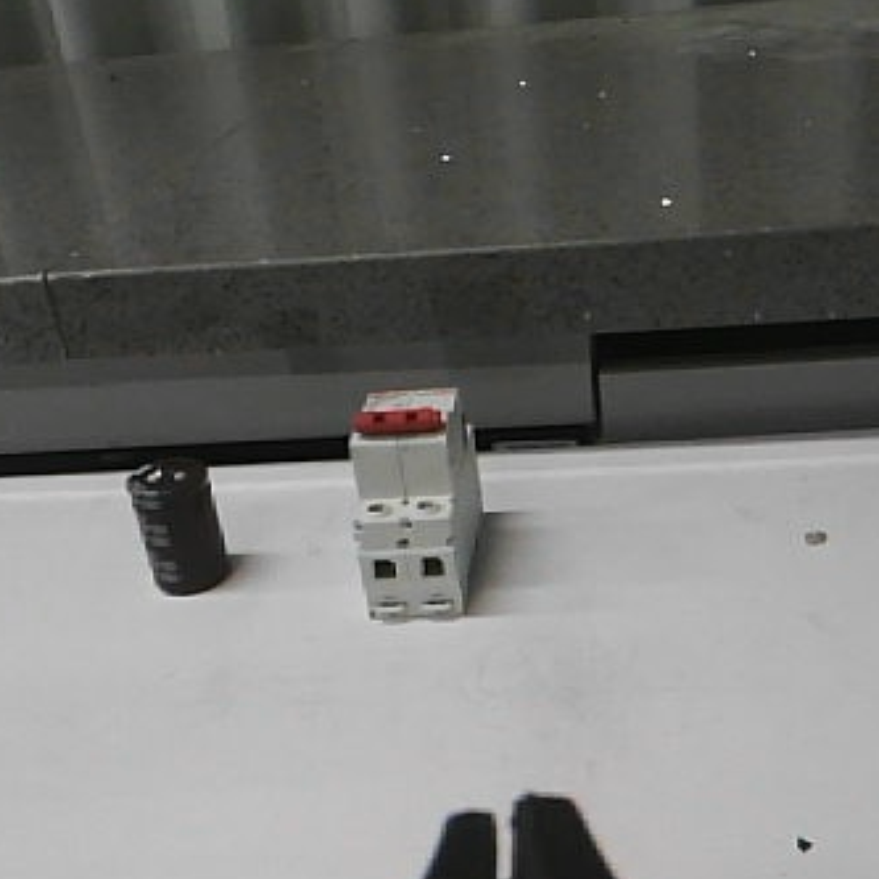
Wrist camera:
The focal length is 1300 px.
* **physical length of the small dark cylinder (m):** 0.051
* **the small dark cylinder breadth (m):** 0.027
